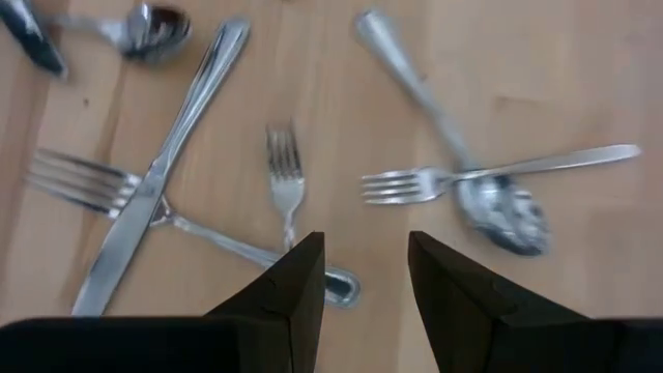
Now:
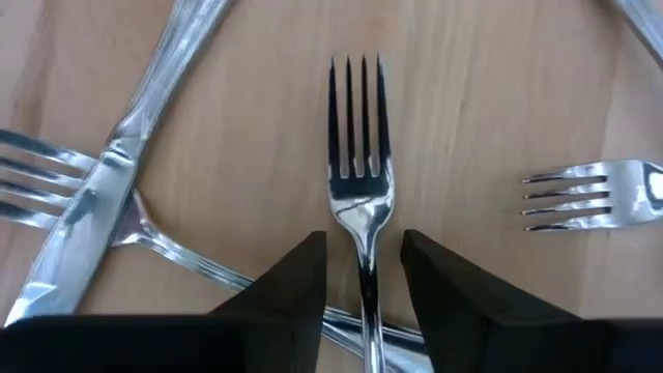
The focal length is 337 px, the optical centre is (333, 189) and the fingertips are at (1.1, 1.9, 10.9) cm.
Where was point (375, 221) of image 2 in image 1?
[293, 204]
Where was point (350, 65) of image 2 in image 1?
[278, 126]
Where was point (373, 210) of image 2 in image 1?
[292, 199]
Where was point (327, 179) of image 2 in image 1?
[269, 184]
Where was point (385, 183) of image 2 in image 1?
[298, 185]
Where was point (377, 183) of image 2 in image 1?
[294, 185]
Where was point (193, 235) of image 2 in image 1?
[196, 215]
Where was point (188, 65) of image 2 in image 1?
[190, 129]
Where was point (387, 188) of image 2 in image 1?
[299, 187]
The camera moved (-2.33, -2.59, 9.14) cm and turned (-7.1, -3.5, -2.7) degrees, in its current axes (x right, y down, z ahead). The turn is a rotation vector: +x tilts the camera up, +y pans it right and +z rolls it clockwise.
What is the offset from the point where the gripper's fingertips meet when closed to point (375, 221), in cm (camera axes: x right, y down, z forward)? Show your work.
In image 1: (293, 204)
Lens distortion: small
With the camera's turn undone = (293, 204) rotated by (7.1, 3.5, 2.7) degrees = (314, 161)
Shift in x = 314 − 375 = -61 px
Pixels from centre = 314 − 333 = -19 px
Depth = (focal length × move right − pixels from centre × move ahead) ÷ shift = (337 × (-2.33) − (-19) × 9.14) ÷ (-61) = (-785.21 − (-173.66)) ÷ (-61) = -611.55 ÷ (-61) = 10.0 cm
Right of the camera = (x − centre x) × depth ÷ focal length = (375 − 333) × 10.0 ÷ 337 = 1.2 cm
Down from the camera = (y − centre y) × depth ÷ focal length = (221 − 189) × 10.0 ÷ 337 = 0.9 cm
Offset = (right, down, depth) − fingertips = (1.2, 0.9, 10.0) − (1.1, 1.9, 10.9) = (0.1, -1.0, -0.9) cm
Would the fingertips close on that exact spot? maybe
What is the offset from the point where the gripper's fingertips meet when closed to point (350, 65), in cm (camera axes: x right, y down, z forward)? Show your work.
In image 1: (278, 126)
Lens distortion: small
With the camera's turn undone = (278, 126) rotated by (7.1, 3.5, 2.7) degrees = (302, 80)
Shift in x = 302 − 350 = -48 px
Pixels from centre = 302 − 333 = -31 px
Depth = (focal length × move right − pixels from centre × move ahead) ÷ shift = (337 × (-2.33) − (-31) × 9.14) ÷ (-48) = (-785.21 − (-283.34)) ÷ (-48) = -501.87 ÷ (-48) = 10.5 cm
Right of the camera = (x − centre x) × depth ÷ focal length = (350 − 333) × 10.5 ÷ 337 = 0.5 cm
Down from the camera = (y − centre y) × depth ÷ focal length = (65 − 189) × 10.5 ÷ 337 = -3.9 cm
Offset = (right, down, depth) − fingertips = (0.5, -3.9, 10.5) − (1.1, 1.9, 10.9) = (-0.6, -5.8, -0.4) cm
Would the fingertips close on that exact spot? no
